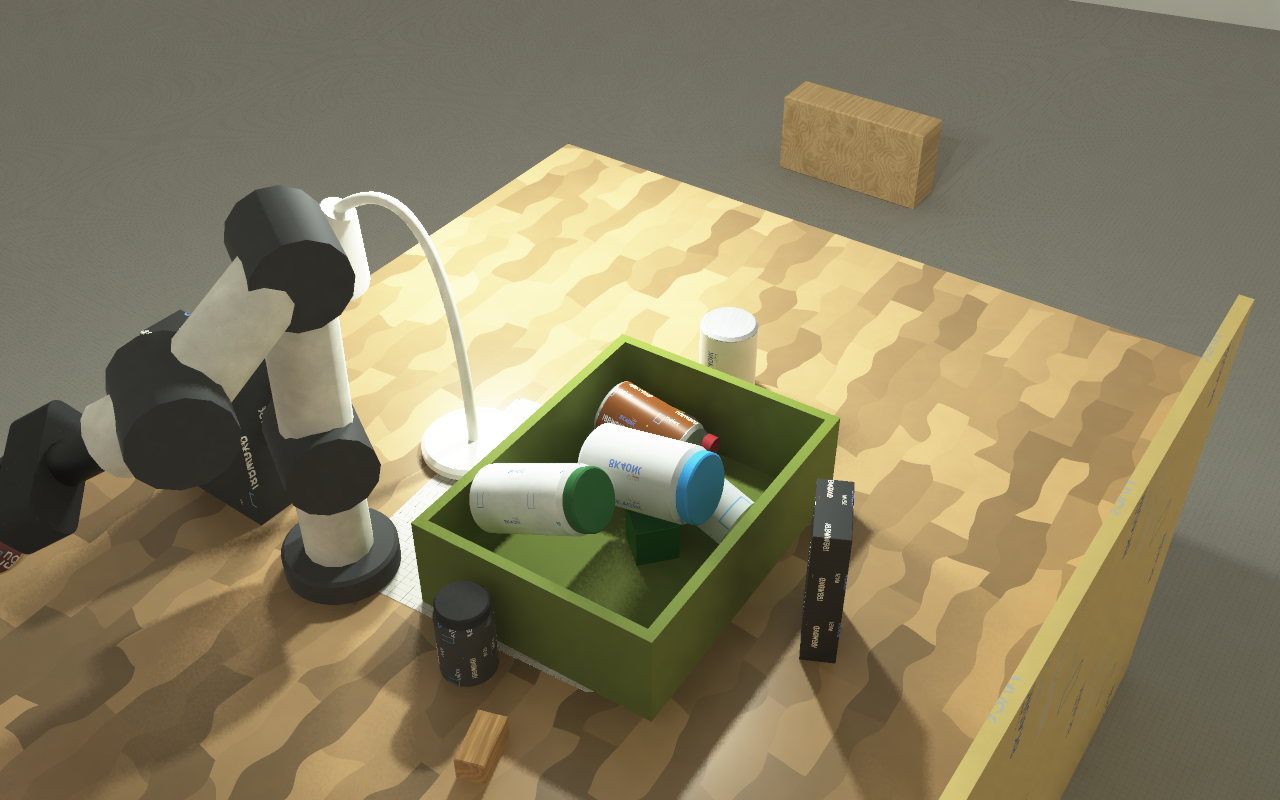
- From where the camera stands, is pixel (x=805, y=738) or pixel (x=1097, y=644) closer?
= pixel (x=805, y=738)
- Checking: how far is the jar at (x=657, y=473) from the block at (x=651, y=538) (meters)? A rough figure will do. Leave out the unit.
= 0.1
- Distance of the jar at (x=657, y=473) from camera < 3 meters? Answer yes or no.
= Yes
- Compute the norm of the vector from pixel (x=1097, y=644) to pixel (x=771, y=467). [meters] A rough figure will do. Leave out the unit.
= 0.5
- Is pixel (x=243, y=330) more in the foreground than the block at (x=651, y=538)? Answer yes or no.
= Yes
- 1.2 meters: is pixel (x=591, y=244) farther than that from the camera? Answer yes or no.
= Yes
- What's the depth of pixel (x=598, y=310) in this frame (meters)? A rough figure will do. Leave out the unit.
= 1.9
